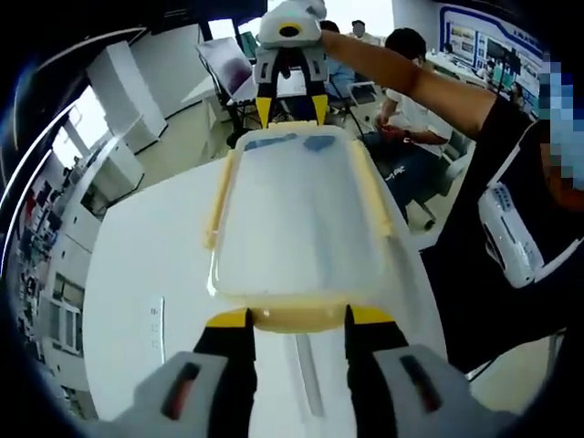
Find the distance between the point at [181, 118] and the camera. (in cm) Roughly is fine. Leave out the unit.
319
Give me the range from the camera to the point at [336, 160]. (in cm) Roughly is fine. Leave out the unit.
19
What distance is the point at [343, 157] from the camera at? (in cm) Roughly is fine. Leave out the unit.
19
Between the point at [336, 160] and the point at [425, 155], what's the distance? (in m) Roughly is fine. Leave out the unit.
0.82
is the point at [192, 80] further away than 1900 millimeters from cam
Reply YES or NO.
YES
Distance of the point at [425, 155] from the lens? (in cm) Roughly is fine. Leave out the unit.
73
